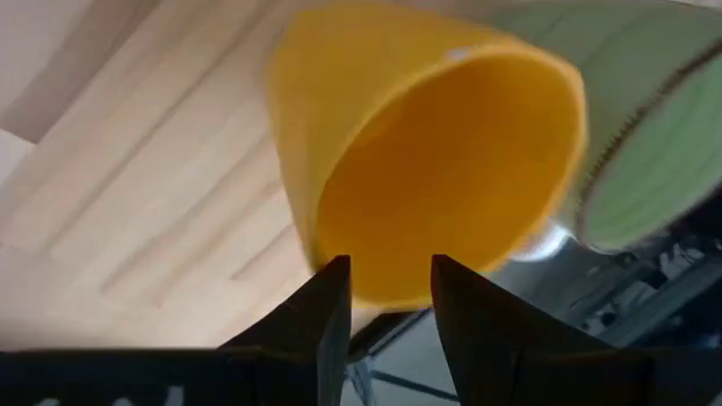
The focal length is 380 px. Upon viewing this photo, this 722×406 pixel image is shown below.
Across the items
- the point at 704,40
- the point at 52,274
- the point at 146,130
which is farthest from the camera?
the point at 52,274

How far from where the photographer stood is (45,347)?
0.201 m

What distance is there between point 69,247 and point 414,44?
0.181 meters

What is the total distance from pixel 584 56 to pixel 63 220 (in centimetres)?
22.4

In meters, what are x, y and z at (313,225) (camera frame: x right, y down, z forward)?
(-0.012, 0.006, 0.097)

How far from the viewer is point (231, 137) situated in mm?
172

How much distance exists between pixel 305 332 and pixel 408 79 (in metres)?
0.054

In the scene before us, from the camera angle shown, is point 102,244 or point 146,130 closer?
point 146,130

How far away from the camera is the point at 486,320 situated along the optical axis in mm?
70

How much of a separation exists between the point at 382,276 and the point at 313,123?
0.061 metres

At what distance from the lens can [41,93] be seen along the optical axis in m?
0.132

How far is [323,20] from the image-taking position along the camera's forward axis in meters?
0.135

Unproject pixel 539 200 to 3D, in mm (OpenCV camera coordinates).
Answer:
(62, -1, 130)

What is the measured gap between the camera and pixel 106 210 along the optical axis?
169 millimetres

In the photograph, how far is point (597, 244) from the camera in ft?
0.484

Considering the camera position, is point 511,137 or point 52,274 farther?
point 52,274

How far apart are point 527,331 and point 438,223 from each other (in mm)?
88

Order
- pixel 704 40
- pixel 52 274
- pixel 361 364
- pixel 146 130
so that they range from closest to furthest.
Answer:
pixel 704 40 → pixel 146 130 → pixel 52 274 → pixel 361 364

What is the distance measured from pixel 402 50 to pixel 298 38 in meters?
0.064

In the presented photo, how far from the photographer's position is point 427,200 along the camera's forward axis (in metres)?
0.158

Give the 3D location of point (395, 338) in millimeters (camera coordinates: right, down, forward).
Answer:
(29, 113, 312)

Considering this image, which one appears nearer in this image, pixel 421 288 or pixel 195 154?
pixel 421 288

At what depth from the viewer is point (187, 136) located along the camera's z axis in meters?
0.163
